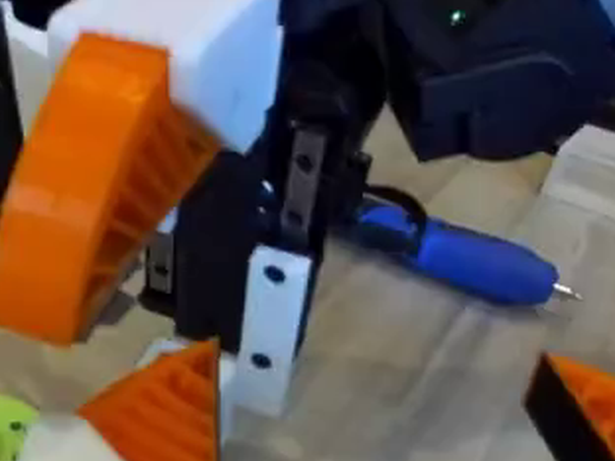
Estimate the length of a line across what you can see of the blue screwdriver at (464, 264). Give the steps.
Actual size ≈ 4.3 cm
Edge pixels: (457, 286), (476, 232)
Apparent size = √((476 - 457)² + (286 - 232)²) = 57 px
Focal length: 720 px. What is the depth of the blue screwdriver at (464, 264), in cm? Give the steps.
Distance from the camera = focal length · actual size / apparent size = 720 · 4.3 / 57 = 54.3 cm
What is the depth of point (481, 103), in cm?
24.9
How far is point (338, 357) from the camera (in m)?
0.469
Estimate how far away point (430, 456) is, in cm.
40.7
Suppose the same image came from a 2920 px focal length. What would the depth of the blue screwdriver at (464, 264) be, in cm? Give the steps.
Distance from the camera = focal length · actual size / apparent size = 2920 · 4.3 / 57 = 220.3 cm
